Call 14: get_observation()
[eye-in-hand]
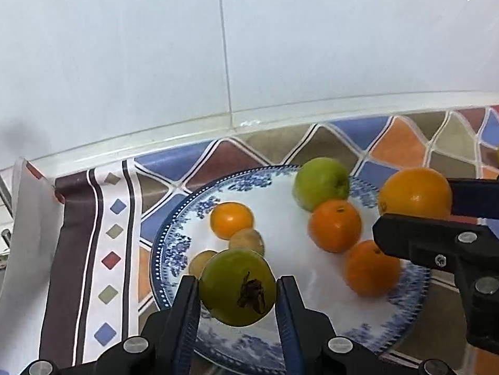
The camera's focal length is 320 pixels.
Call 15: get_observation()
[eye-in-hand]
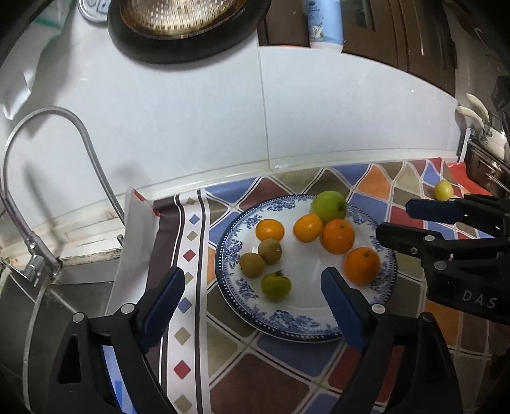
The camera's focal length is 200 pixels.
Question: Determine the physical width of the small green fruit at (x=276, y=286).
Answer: 2.8 centimetres

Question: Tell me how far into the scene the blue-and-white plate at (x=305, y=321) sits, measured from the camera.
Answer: 15.5 centimetres

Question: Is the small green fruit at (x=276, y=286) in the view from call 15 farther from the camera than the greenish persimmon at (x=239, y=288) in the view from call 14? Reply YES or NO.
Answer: YES

